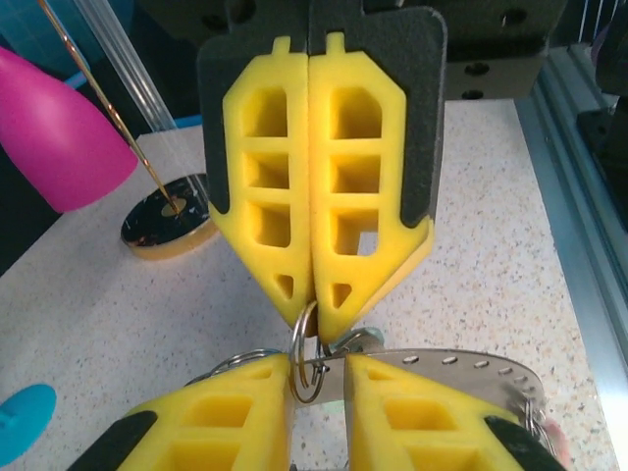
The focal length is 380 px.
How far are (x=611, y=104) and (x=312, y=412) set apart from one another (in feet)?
1.586

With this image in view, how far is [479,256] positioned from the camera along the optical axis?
0.342 meters

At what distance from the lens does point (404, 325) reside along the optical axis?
0.314 metres

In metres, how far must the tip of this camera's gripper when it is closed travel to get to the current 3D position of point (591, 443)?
0.226

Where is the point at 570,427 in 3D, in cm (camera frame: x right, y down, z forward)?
(15.7, 11.8, 23.1)

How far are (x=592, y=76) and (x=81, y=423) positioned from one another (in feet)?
2.315

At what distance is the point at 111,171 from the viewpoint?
31.9 centimetres

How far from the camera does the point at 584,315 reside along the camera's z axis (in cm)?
28.3

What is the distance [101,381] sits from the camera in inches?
14.13

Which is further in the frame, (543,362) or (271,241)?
(543,362)

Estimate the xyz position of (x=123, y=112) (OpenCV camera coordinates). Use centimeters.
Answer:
(-38.8, -24.9, 77.1)

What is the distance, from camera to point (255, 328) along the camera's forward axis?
35.5cm

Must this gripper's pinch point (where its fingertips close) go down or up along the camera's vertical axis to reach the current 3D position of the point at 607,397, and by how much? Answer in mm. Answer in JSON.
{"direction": "down", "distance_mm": 69}

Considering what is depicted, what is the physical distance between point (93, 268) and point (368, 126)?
0.517m

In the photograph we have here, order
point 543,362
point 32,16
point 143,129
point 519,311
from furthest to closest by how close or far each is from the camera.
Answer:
point 143,129 → point 32,16 → point 519,311 → point 543,362

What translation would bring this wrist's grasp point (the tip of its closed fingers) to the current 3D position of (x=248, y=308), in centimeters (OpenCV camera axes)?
(-6.5, 3.8, 28.2)

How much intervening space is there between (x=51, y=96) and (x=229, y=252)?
226mm

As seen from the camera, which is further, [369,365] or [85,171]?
[85,171]

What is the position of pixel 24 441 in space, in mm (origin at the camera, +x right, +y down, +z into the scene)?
(-254, 181, 332)

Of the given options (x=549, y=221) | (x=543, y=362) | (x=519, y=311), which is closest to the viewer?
(x=543, y=362)

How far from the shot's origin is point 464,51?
10.3cm

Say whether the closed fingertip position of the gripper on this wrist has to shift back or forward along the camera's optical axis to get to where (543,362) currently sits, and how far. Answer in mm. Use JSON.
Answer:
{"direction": "forward", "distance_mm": 169}

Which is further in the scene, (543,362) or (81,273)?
(81,273)

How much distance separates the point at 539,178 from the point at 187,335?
39.2 centimetres

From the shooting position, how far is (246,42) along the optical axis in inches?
3.21

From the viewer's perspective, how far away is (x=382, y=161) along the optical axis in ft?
0.250
